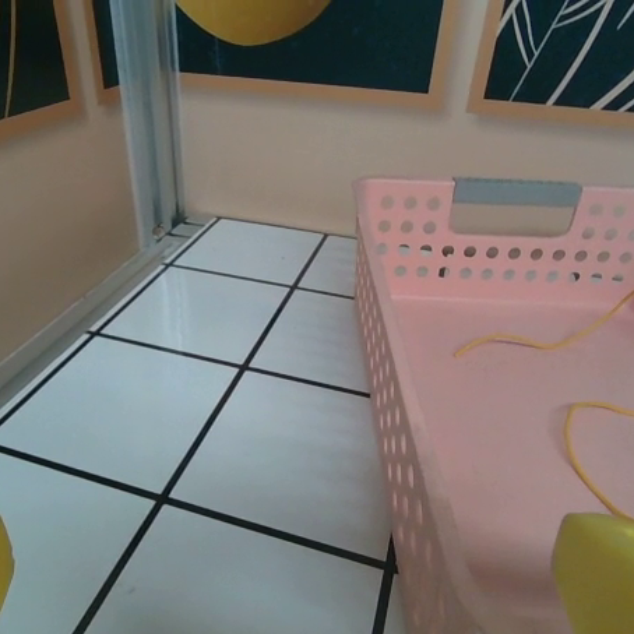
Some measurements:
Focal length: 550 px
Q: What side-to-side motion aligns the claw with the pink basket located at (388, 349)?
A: From here, 0.041 meters right.
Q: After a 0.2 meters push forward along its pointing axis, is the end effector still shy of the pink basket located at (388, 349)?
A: Nope.
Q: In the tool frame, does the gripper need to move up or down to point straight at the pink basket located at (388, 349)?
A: It's down in the gripper's frame.
